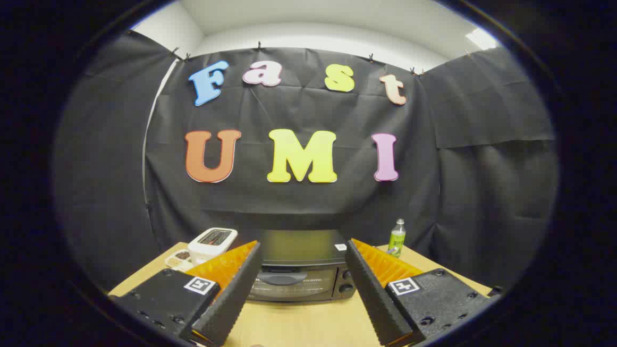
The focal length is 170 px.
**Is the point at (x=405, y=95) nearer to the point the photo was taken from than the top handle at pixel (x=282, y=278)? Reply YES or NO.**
NO

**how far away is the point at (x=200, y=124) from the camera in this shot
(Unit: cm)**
approximately 78.9 cm

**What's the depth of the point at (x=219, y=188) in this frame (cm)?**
approximately 76.2 cm

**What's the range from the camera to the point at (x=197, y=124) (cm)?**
approximately 78.5 cm

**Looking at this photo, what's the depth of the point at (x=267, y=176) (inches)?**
approximately 32.1 in

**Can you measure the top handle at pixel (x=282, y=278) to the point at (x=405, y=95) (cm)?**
approximately 139.9 cm

